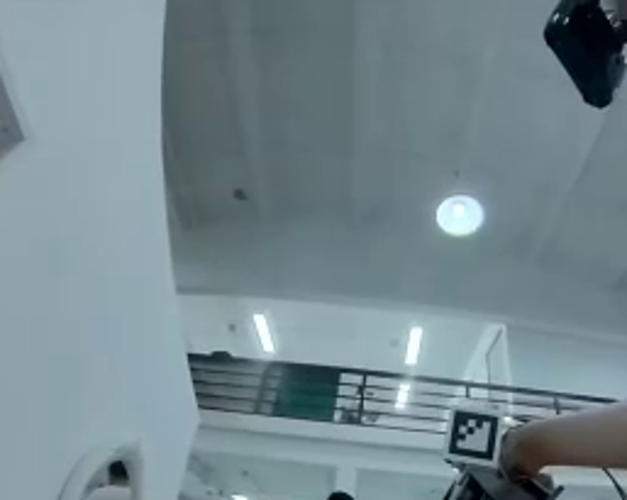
[INFO] pixel 281,59 depth value (meters): 4.85
[INFO] lens-to-pixel 606,306 distance (meters): 4.89
[INFO] sensor-to-pixel 537,259 distance (meters): 5.29
